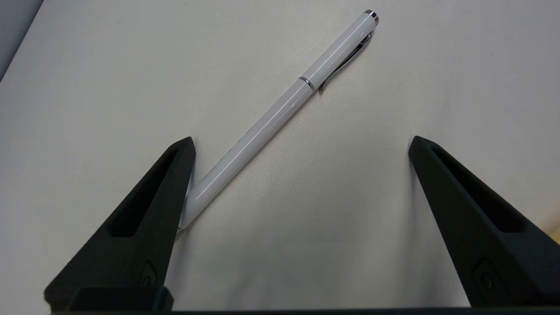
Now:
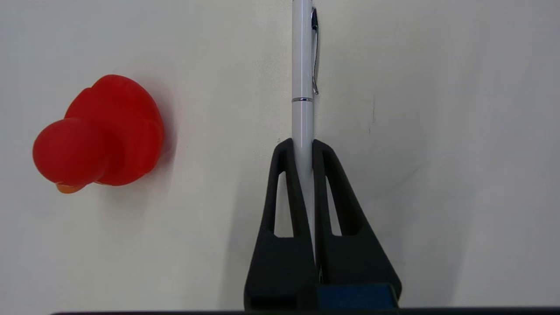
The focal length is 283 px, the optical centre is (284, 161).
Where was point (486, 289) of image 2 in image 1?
out of view
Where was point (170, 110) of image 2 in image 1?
out of view
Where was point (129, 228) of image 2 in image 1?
out of view
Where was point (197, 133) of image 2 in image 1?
out of view
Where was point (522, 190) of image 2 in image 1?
out of view
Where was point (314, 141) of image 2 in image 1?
moved
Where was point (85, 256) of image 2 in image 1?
out of view
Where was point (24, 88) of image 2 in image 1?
out of view
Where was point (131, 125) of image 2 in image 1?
out of view
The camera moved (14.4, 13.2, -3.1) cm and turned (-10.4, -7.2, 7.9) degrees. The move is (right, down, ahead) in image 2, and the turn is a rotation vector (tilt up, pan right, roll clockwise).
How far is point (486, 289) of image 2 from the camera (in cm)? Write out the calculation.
In image 1: out of view, so can't triangulate
Estimated depth: about 13.2 cm
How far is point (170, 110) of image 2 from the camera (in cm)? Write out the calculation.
In image 1: out of view, so can't triangulate
Estimated depth: about 14.3 cm
